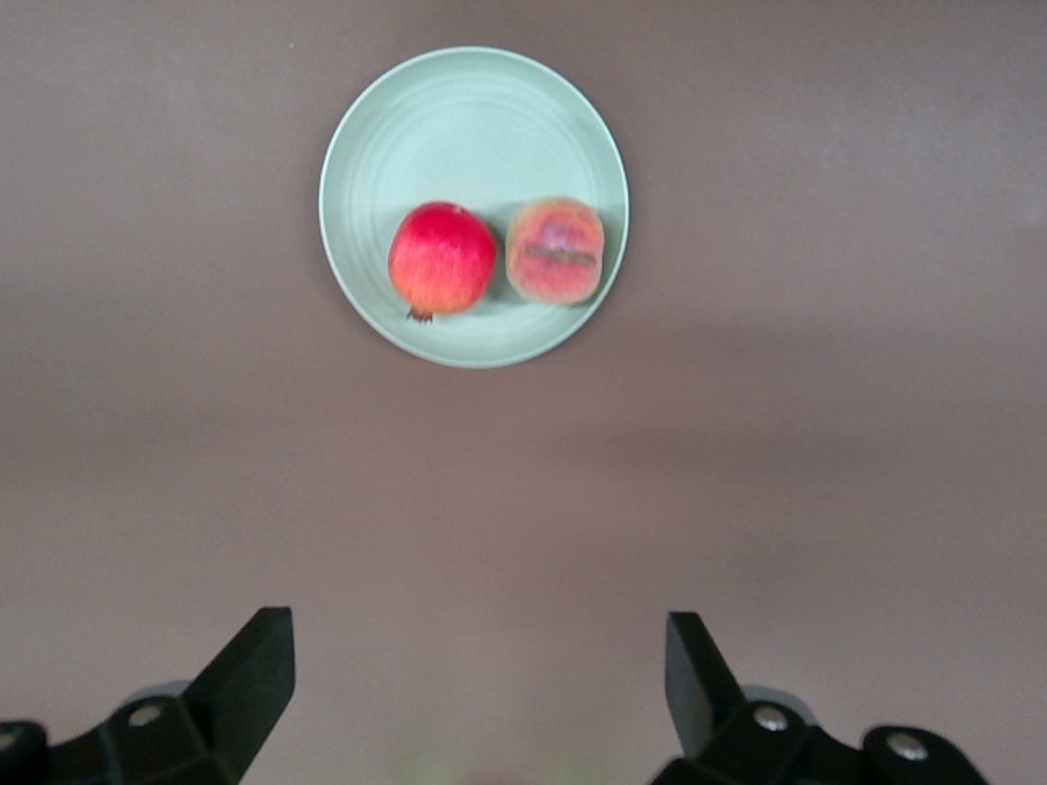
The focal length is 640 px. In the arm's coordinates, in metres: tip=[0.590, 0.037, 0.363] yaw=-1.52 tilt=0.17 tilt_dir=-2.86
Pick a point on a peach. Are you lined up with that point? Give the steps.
Peach: at (553, 241)
Going straight down, the gripper lands at: (491, 346)
Gap right in the image ~ 0.044 m
Gap up in the image ~ 0.084 m
Image right, in the arm's axes = (cos(yaw), sin(yaw)) = (cos(-1.52), sin(-1.52)) = (0.051, -0.999)
Image up, in the arm's axes = (-sin(yaw), cos(yaw)) = (0.999, 0.051)
Move = gap right * image right + gap up * image up = 0.044 * (0.051, -0.999) + 0.084 * (0.999, 0.051) = (0.086, -0.040) m
Goal = tip + move = (0.590, 0.037) + (0.086, -0.040) = (0.676, -0.003) m
Length of the move = sqrt(0.086**2 + (-0.040)**2) = 0.095 m
Lined up (within 0.02 m)? 0.095 >= 0.02, so no
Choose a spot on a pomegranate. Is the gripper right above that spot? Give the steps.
Pomegranate: at (442, 252)
Going straight down, the gripper lands at: (491, 346)
Gap right in the image ~ -0.031 m
Gap up in the image ~ 0.078 m
Image right, in the arm's axes = (cos(yaw), sin(yaw)) = (cos(-1.52), sin(-1.52)) = (0.051, -0.999)
Image up, in the arm's axes = (-sin(yaw), cos(yaw)) = (0.999, 0.051)
Move = gap right * image right + gap up * image up = -0.031 * (0.051, -0.999) + 0.078 * (0.999, 0.051) = (0.076, 0.035) m
Goal = tip + move = (0.590, 0.037) + (0.076, 0.035) = (0.666, 0.072) m
Length of the move = sqrt(0.076**2 + 0.035**2) = 0.084 m
Lined up (within 0.02 m)? 0.084 >= 0.02, so no
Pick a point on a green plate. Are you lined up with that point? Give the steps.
Green plate: at (481, 130)
Going straight down, the gripper lands at: (491, 346)
Gap right in the image ~ -0.004 m
Gap up in the image ~ 0.162 m
Image right, in the arm's axes = (cos(yaw), sin(yaw)) = (cos(-1.52), sin(-1.52)) = (0.051, -0.999)
Image up, in the arm's axes = (-sin(yaw), cos(yaw)) = (0.999, 0.051)
Move = gap right * image right + gap up * image up = -0.004 * (0.051, -0.999) + 0.162 * (0.999, 0.051) = (0.162, 0.012) m
Goal = tip + move = (0.590, 0.037) + (0.162, 0.012) = (0.752, 0.049) m
Length of the move = sqrt(0.162**2 + 0.012**2) = 0.162 m
Lined up (within 0.02 m)? 0.162 >= 0.02, so no
